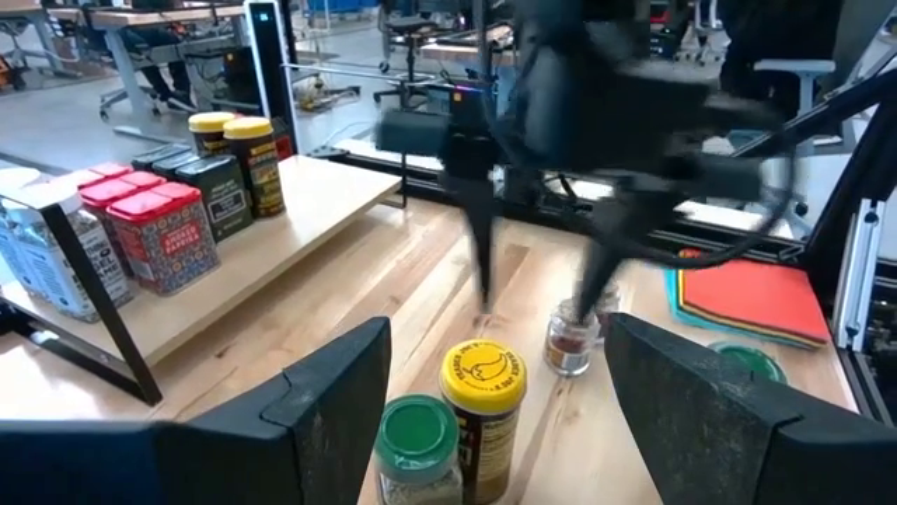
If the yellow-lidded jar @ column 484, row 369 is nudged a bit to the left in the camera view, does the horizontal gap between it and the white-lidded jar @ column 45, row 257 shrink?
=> yes
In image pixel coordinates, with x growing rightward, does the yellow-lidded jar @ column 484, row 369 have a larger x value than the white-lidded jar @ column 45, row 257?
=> yes
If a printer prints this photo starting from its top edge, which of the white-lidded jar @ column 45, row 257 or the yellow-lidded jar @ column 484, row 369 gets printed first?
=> the white-lidded jar
